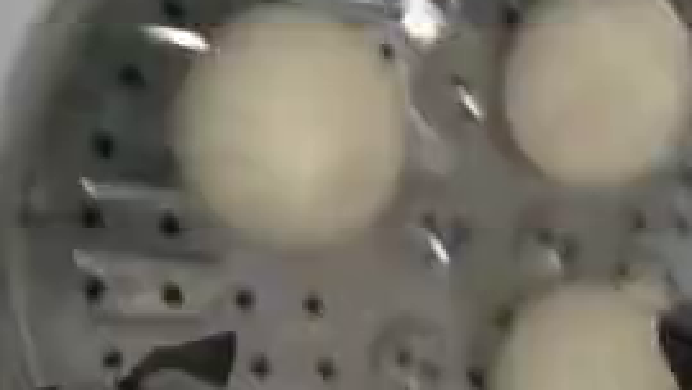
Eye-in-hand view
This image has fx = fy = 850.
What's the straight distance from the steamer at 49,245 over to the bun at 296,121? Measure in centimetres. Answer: My estimate is 9.1cm.
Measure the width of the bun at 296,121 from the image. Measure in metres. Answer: Probably around 0.069m.
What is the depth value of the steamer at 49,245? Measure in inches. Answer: 10.3in or so.
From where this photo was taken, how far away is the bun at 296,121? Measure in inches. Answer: Its depth is about 9.4in.
